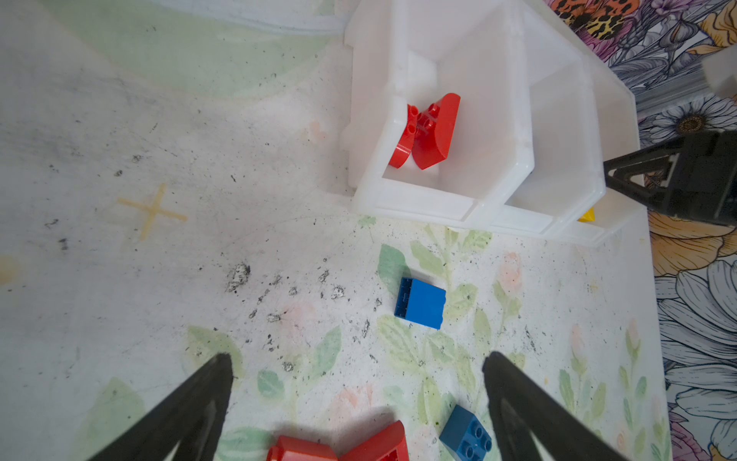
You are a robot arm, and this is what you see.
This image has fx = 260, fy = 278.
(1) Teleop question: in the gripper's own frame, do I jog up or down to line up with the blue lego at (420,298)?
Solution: down
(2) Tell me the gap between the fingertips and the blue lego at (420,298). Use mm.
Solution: 122 mm
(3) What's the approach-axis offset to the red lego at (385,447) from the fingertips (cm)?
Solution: 3.0 cm
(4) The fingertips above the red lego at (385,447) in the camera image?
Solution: yes
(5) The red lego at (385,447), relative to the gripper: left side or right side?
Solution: right
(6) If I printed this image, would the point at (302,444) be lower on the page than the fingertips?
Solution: yes
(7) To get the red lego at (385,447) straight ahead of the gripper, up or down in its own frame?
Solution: down
